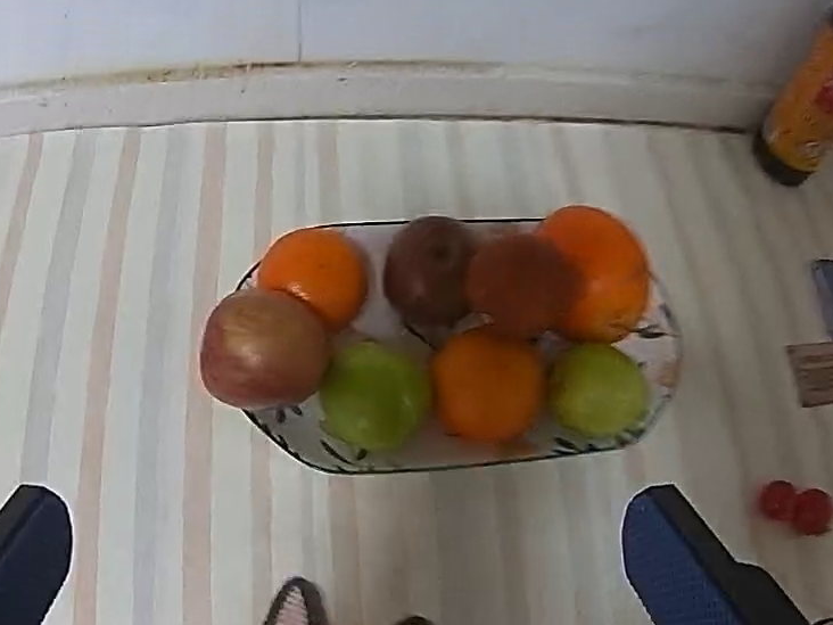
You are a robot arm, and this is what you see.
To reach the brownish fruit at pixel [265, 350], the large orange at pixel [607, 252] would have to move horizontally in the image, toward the left.
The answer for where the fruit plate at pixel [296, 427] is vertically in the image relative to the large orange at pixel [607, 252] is down.
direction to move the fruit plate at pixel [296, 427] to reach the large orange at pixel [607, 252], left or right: right
